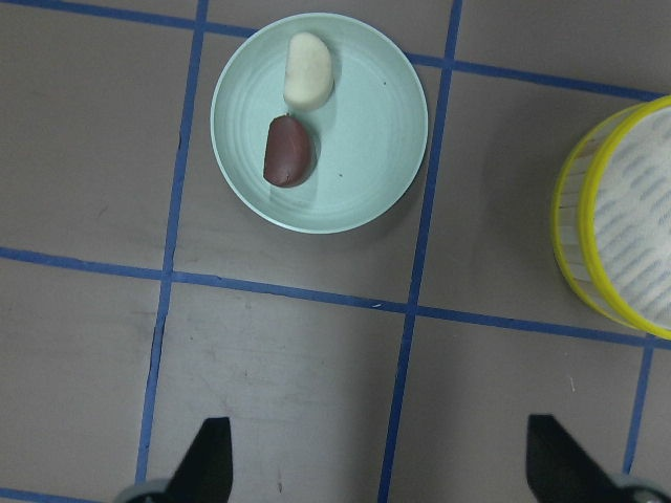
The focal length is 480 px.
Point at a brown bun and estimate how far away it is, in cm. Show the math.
Pixel: (288, 150)
Opposite edges: (283, 186), (295, 118)
Size in pixels = sqrt((295 - 283)**2 + (186 - 118)**2) = 69 px
True size ~ 6.2 cm
Depth = focal length * true size / size in pixels = 480 * 6.2 / 69 = 43.1 cm
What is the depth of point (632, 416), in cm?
48.7
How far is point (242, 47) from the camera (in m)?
0.441
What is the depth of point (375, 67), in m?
0.464
